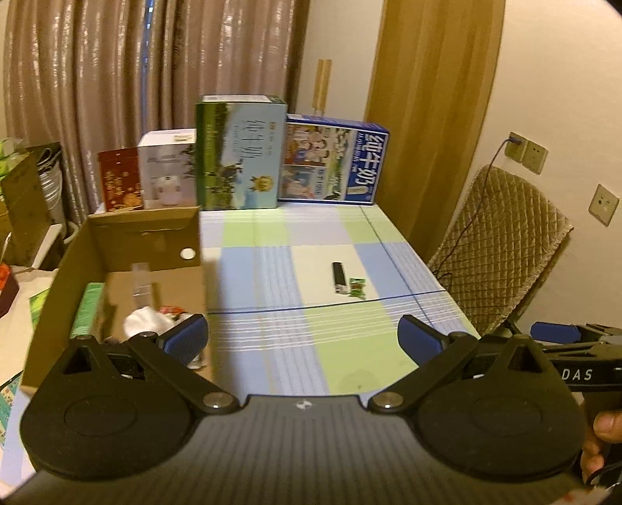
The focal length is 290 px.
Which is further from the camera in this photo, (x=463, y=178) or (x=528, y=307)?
(x=463, y=178)

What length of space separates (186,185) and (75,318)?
41.4 cm

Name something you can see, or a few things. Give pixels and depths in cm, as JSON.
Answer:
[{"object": "checked tablecloth", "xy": [271, 267], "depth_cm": 56.4}, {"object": "black lighter", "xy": [339, 278], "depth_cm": 55.7}, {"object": "open cardboard box", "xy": [116, 241], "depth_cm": 44.4}, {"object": "green packet", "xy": [88, 310], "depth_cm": 33.0}, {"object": "small green-wrapped candy", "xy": [357, 288], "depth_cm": 53.3}, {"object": "padded chair", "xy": [501, 248], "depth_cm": 79.9}]

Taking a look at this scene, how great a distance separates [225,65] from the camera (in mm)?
1225

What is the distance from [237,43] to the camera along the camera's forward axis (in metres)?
1.19

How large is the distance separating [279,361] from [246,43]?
1.49m

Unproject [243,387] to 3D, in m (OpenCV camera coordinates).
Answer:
(-0.081, 0.189, 0.352)

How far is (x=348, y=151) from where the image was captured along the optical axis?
728 mm

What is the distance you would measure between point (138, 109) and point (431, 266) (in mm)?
1608

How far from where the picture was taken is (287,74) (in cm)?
135.1

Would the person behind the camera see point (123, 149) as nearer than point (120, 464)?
No

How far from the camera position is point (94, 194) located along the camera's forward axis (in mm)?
1383

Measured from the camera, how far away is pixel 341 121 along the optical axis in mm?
704

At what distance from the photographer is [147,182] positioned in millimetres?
607

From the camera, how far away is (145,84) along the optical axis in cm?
115.6

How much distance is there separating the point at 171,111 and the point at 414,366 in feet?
5.06

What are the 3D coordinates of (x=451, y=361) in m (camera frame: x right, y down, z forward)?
(0.044, 0.034, 0.074)

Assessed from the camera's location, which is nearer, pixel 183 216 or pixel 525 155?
pixel 183 216
